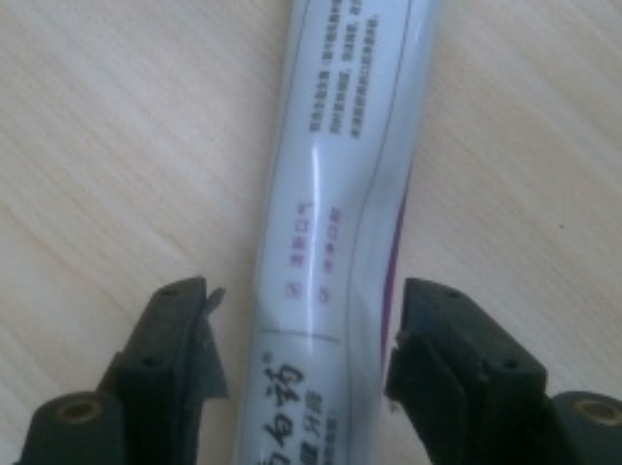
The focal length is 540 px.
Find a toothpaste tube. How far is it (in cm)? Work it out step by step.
Pixel: (333, 271)
Edge pixels: (257, 274), (389, 290)
Size in pixels = sqrt((389 - 257)^2 + (290 - 274)^2) = 133 px
Real size ≈ 2.7 cm
Depth = focal length * real size / size in pixels = 540 * 2.7 / 133 = 11.0 cm
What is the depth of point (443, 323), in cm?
8.3
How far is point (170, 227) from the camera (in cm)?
13.3
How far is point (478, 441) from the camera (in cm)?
7.2
